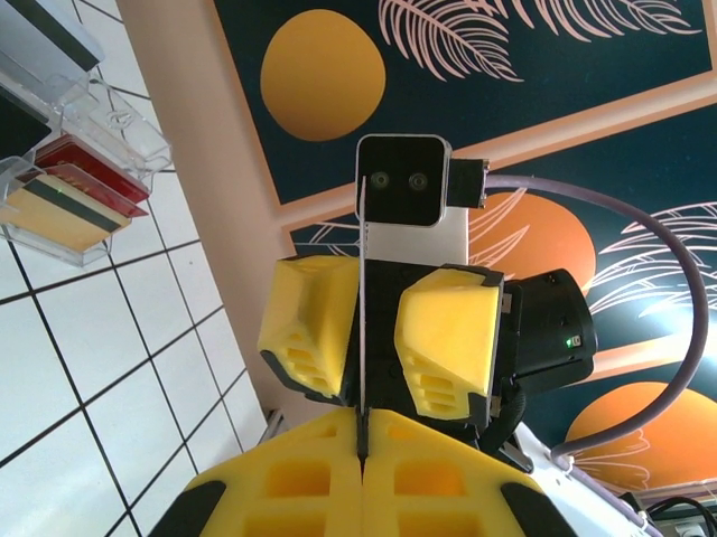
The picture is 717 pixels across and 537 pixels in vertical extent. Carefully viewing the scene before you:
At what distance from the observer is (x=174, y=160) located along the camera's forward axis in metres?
0.660

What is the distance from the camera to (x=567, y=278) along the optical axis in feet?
0.861

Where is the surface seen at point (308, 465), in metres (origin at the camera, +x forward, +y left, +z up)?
(0.069, 0.007, -0.031)

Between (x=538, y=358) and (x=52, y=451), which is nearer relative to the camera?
(x=538, y=358)

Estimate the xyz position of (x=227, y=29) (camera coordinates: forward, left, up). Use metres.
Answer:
(0.628, 0.184, 0.346)

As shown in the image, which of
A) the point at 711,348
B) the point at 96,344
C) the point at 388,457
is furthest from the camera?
the point at 711,348

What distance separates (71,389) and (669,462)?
33.77 inches

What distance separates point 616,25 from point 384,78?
1.029ft

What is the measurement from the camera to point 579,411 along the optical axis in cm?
69.0

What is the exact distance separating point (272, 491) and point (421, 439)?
0.085 feet

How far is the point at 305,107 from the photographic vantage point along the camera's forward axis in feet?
2.098

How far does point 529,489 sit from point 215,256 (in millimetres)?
673

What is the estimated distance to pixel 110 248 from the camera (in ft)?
1.447

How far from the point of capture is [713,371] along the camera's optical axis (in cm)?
67.6

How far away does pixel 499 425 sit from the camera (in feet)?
0.912

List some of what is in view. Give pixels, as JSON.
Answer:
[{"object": "clear plastic tray", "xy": [67, 168]}, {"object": "card", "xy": [361, 280]}]

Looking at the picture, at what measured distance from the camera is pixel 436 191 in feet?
0.665

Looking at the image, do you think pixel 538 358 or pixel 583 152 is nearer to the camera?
pixel 538 358
